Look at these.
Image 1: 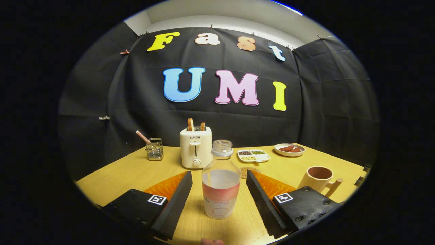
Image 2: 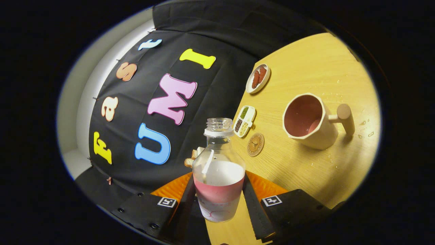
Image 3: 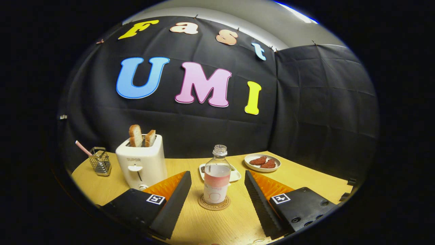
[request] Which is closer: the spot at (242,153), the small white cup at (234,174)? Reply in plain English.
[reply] The small white cup at (234,174), I think.
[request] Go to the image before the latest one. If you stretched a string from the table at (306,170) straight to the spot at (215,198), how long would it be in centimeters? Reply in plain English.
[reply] Best guess: 22.0 cm.
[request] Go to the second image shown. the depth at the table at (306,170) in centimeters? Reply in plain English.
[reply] I'd estimate 18.1 cm.
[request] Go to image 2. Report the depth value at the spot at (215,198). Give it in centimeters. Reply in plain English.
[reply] Depth: 10.2 cm.
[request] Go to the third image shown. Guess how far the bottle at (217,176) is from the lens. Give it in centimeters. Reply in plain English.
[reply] 20.8 cm from the camera.
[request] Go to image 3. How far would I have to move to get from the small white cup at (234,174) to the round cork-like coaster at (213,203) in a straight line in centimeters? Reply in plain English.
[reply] Roughly 21.4 cm.
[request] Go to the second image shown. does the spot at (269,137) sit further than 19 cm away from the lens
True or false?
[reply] true
